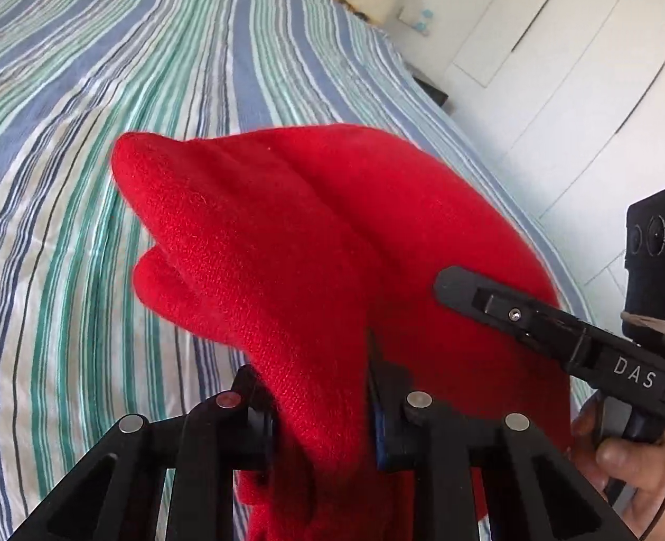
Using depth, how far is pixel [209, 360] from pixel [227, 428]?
150 millimeters
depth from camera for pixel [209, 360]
210 millimeters
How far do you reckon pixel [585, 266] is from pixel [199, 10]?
1709 millimeters
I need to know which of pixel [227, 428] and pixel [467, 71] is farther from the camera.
pixel [467, 71]
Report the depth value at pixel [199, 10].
693 millimeters
